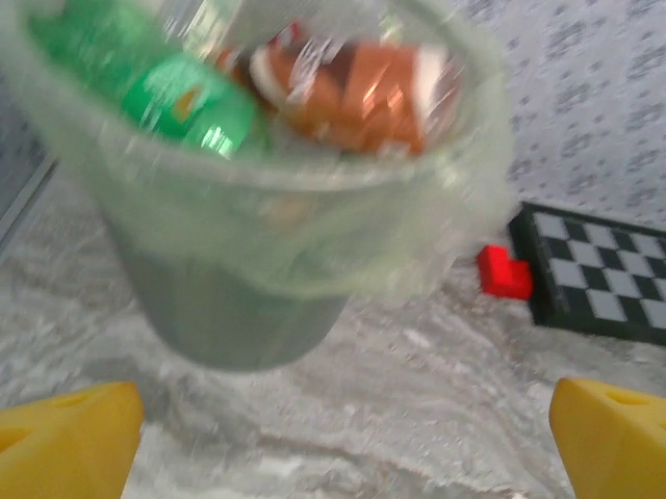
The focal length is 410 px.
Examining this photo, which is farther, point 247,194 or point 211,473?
point 211,473

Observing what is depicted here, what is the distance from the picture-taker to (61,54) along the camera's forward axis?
0.195 meters

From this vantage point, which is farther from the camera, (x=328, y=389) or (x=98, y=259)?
(x=98, y=259)

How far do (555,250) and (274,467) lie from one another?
0.435 meters

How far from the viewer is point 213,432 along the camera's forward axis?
355 mm

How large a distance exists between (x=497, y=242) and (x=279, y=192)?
49.2cm

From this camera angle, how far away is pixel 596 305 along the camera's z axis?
1.626ft

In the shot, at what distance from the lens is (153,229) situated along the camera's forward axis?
0.186m

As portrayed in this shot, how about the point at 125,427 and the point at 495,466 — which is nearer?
the point at 125,427

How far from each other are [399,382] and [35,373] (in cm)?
33.4

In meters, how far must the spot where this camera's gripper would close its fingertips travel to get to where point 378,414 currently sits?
0.331

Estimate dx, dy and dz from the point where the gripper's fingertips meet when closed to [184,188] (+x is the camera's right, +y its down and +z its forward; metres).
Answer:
(-0.059, -0.058, 0.060)

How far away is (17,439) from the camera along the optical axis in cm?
7.0

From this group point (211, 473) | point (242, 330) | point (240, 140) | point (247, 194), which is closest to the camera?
point (247, 194)

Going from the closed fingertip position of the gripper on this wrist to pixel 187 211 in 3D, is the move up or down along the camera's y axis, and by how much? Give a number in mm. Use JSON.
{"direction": "up", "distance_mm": 50}

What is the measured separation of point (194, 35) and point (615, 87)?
1.758ft

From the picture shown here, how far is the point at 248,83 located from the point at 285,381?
279 mm

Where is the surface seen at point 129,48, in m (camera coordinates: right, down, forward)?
(-0.096, -0.093, 0.186)

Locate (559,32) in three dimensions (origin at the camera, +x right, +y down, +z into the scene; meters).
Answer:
(0.261, -0.257, 0.476)

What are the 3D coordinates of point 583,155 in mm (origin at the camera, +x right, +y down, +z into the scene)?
(373, -144, 616)

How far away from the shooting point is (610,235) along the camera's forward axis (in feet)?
1.919

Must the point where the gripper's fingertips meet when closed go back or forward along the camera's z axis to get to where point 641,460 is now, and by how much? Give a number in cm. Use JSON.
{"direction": "back", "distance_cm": 2.7}

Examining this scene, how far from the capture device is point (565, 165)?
0.633m

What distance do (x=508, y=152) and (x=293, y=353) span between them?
0.255 m

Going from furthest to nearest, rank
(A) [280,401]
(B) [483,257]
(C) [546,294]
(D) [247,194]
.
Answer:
1. (B) [483,257]
2. (C) [546,294]
3. (A) [280,401]
4. (D) [247,194]

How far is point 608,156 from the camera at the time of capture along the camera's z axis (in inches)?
24.27

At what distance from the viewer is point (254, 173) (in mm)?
154
